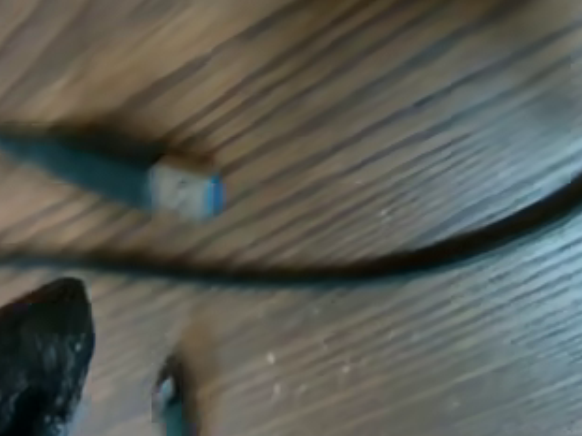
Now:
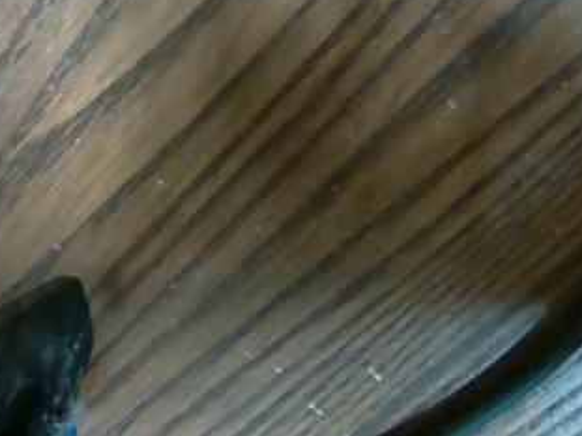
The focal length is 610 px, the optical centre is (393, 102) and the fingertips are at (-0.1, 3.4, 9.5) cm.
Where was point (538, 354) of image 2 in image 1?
[551, 213]
